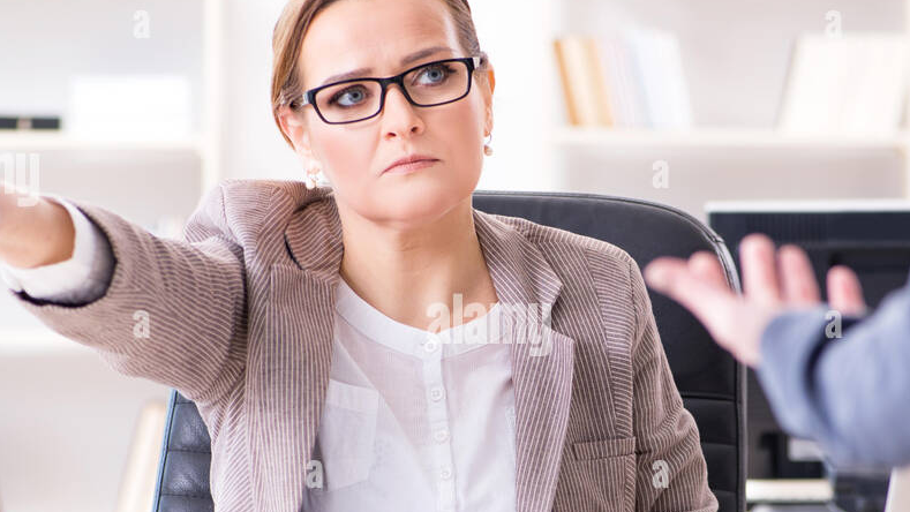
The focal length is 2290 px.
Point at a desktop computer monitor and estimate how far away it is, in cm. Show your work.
Pixel: (828, 246)
Endpoints: (750, 476), (862, 201)
Size in the image = √((862 - 750)² + (476 - 201)²) = 297 px
True size ≈ 37.8 cm
Distance from the camera = focal length × true size / size in the image = 2290 × 37.8 / 297 = 291.5 cm
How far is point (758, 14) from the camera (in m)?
3.787
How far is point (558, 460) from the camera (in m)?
1.978
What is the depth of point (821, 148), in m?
3.664
